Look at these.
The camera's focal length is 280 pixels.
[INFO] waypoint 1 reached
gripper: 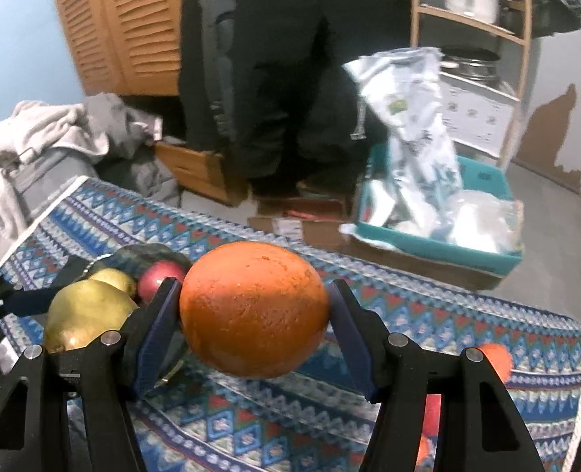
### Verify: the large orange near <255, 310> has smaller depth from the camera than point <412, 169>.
yes

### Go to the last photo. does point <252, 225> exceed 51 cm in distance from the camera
yes

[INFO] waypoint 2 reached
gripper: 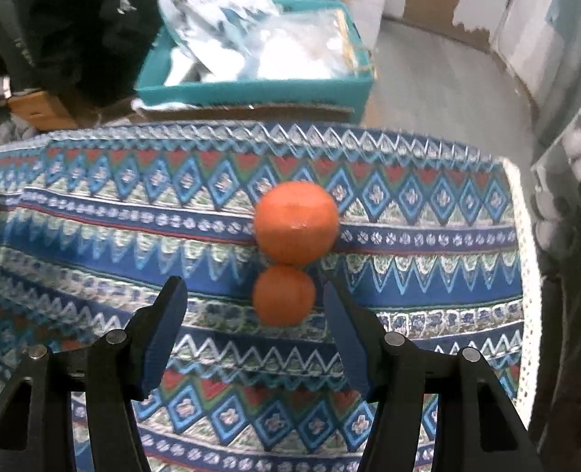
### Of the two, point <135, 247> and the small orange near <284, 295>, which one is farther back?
point <135, 247>

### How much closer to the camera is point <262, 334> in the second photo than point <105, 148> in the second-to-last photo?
40.8 cm

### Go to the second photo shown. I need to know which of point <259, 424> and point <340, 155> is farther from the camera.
point <340, 155>

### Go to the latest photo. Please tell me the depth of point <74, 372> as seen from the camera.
roughly 5.7 cm

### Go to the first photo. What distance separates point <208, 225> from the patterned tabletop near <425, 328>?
roughly 36.5 cm

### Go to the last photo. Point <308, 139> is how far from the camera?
roughly 25.9 cm

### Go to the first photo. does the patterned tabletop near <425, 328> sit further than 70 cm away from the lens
no

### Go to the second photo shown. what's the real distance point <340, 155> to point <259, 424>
roughly 24.8 cm

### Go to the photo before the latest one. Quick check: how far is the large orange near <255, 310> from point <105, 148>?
roughly 77.7 cm

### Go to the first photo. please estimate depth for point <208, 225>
roughly 44.6 cm

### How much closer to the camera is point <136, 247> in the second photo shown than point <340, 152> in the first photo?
35.0 cm

